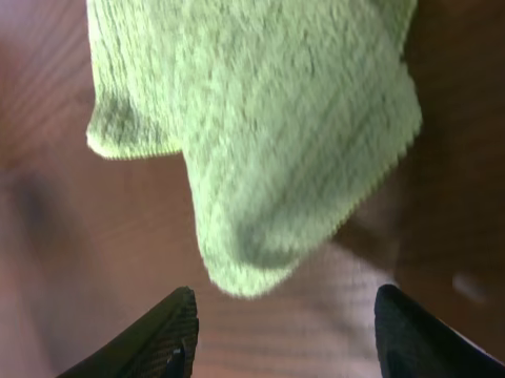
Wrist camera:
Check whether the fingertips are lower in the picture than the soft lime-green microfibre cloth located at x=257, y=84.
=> yes
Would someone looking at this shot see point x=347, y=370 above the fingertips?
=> no
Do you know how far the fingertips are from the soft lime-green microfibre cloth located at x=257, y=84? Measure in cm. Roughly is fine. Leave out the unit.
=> 6
